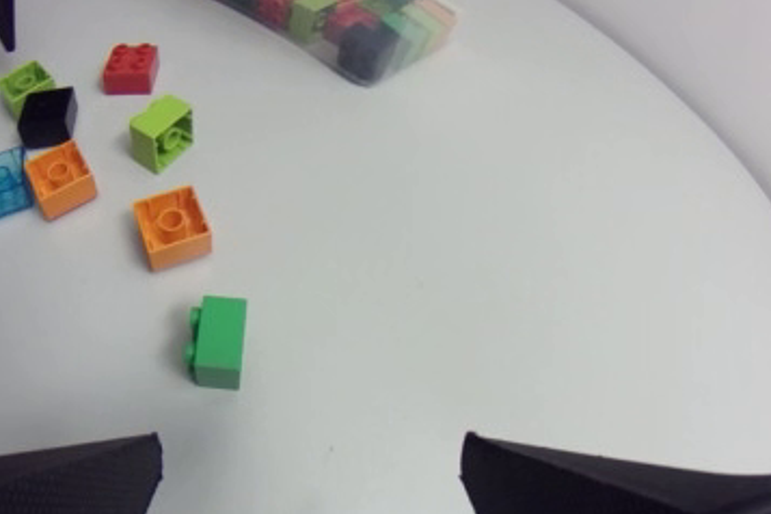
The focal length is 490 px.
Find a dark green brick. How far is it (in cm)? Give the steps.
Pixel: (219, 340)
Endpoints: (190, 339), (243, 344)
Apparent size = √((243 - 190)² + (344 - 339)²) = 53 px
Physical size ≈ 2.2 cm
Depth = focal length · physical size / apparent size = 490 · 2.2 / 53 = 20.3 cm
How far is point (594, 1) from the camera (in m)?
0.453
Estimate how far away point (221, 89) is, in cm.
29.6
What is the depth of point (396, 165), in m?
0.293
